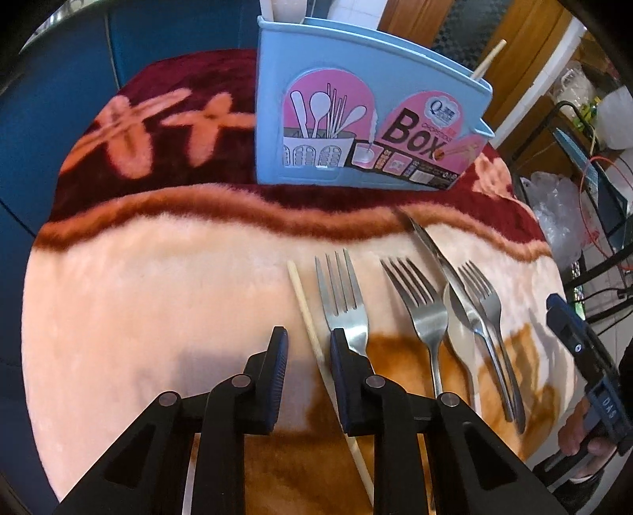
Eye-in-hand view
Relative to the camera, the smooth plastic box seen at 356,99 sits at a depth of 10.5 cm.
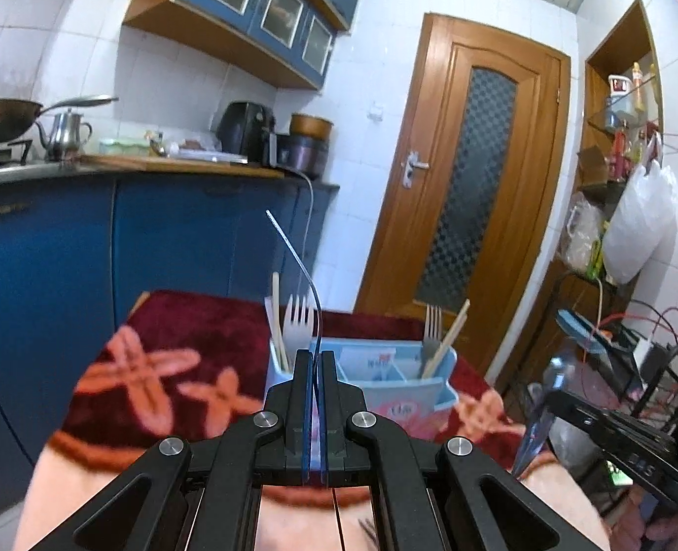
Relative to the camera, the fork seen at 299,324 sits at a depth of 25.5 cm.
